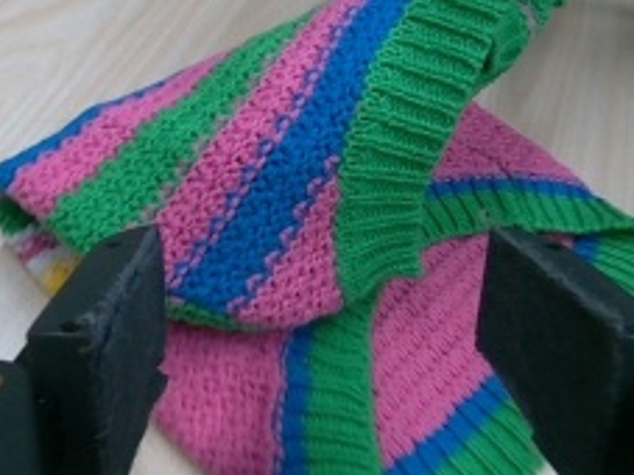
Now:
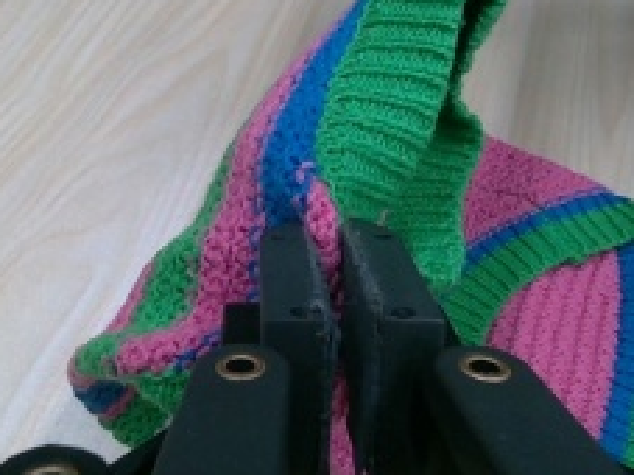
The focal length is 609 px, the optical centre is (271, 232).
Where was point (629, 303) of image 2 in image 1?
hidden
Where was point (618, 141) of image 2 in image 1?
[525, 112]
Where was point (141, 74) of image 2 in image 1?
out of view
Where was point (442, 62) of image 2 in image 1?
moved
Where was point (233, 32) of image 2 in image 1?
out of view
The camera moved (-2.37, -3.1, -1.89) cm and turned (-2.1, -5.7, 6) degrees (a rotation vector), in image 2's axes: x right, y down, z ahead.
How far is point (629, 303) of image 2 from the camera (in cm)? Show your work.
In image 1: hidden, so can't triangulate
Depth by eye ≈ 19.1 cm
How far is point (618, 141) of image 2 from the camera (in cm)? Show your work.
In image 1: (525, 112)
Lens distortion: small
Corrected for the turn = (525, 112) rotated by (2.1, 5.7, -6) degrees = (586, 52)
Shift in y = 52 − 141 = -89 px
Pixels from centre = 52 − 232 = -180 px
Depth = (focal length × move down − pixels from centre × move ahead) / shift = (609 × (-3.1) − (-180) × (-1.89)) / (-89) = (-1887.9 − 340.2) / (-89) = -2228.1 / (-89) = 25.0 cm
